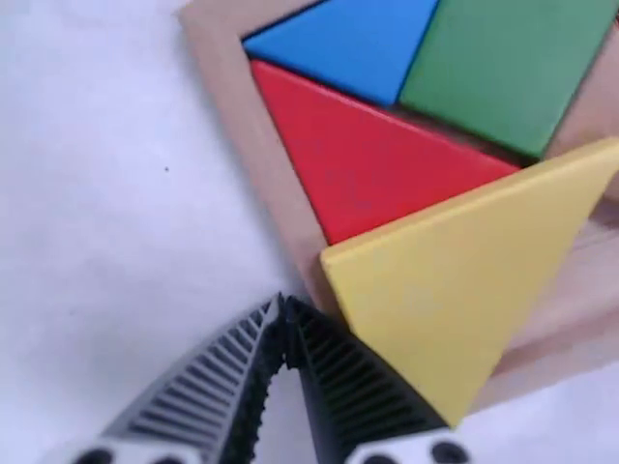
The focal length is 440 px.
- spatial distance the spot at <143, 334> to the green square at <507, 68>: 3.9 inches
- Euclidean the light blue triangle at <354, 43>–the red triangle at <372, 164>: 0.9 inches
- point-to-point distance the spot at <385, 422>–the spot at <489, 400>: 1.5 inches
- the red triangle at <372, 164> depth (from camera): 3.7 inches
- farther from viewpoint the spot at <489, 400> vs the green square at <507, 68>: the spot at <489, 400>
